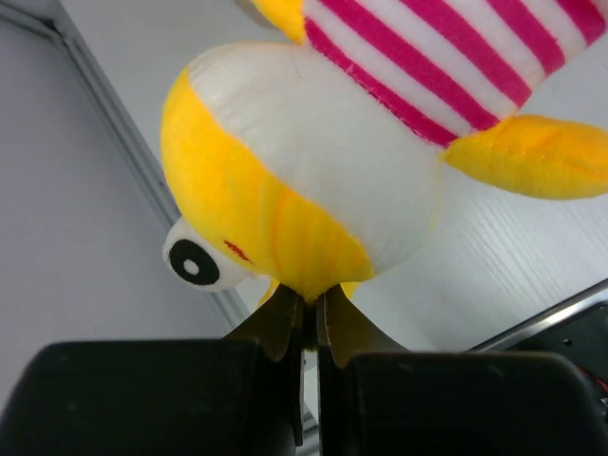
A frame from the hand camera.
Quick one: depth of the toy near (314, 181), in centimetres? 9.8cm.
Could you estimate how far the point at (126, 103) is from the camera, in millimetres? 513mm.
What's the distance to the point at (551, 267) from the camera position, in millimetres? 343mm.
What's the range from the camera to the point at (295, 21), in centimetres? 11.1cm.
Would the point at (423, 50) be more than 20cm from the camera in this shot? No.
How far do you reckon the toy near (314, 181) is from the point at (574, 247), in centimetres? 33.9cm.
